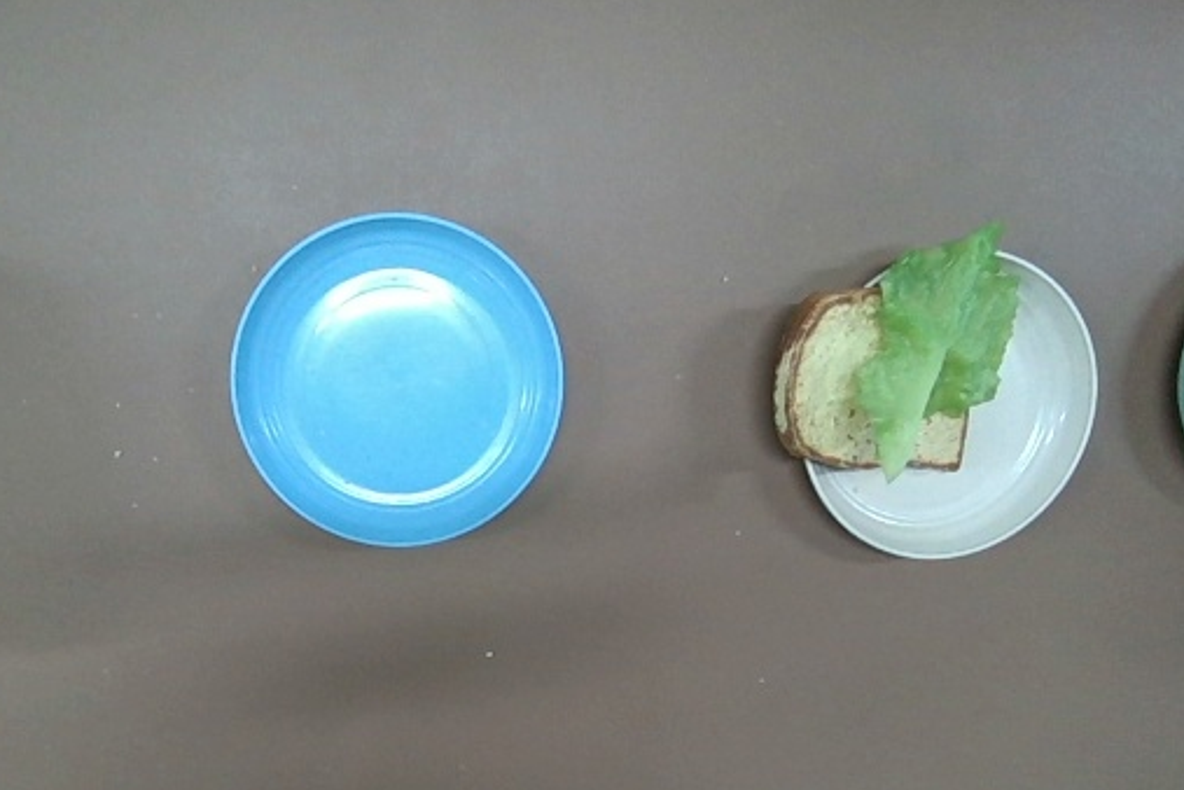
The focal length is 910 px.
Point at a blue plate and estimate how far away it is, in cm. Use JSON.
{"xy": [395, 354], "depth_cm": 55.6}
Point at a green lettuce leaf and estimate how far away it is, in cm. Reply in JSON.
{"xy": [946, 295], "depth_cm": 52.7}
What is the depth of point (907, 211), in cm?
56.8
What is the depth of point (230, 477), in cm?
57.0
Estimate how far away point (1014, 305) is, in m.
0.56
